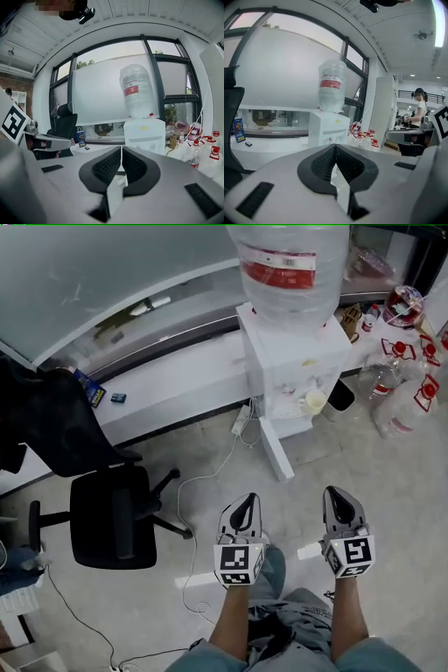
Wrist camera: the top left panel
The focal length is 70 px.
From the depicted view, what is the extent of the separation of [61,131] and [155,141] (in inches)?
42.68

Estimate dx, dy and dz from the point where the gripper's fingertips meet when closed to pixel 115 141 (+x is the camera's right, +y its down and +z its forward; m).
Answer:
(0.042, 0.450, 0.986)

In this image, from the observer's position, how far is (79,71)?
131.8 cm

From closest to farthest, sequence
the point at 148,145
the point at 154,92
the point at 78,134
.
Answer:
the point at 148,145 < the point at 154,92 < the point at 78,134

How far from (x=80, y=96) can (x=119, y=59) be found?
105.9 centimetres

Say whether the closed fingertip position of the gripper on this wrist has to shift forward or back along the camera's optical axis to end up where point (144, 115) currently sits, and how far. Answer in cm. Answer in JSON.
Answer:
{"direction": "forward", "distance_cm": 34.0}

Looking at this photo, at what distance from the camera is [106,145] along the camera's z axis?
3.620 ft

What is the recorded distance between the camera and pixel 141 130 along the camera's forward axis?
1.333 feet

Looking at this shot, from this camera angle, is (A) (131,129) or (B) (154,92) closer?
(A) (131,129)

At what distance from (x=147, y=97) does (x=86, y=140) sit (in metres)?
1.340

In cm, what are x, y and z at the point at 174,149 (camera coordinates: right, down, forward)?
(81.5, 51.2, 57.5)

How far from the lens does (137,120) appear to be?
1.497 feet

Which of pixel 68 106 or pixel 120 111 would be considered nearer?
pixel 68 106

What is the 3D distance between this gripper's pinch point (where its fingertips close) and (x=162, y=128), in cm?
42.1

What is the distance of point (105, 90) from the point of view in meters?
1.139

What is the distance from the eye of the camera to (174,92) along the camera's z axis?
0.845m

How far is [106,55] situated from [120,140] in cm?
167.4

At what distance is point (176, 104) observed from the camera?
2.992 ft

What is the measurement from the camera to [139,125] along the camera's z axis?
411 mm

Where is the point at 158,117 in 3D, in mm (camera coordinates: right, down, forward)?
(722, 91, 876)

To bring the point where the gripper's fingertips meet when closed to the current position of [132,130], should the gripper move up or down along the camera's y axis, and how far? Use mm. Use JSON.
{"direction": "down", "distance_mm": 69}

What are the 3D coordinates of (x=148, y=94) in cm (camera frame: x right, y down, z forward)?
(25.9, -13.1, 42.8)

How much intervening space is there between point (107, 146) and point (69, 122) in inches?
27.88

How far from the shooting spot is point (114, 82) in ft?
3.557

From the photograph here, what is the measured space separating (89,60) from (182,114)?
7.514 ft

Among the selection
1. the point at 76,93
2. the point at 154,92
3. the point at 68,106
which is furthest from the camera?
the point at 76,93

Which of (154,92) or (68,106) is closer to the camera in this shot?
(68,106)
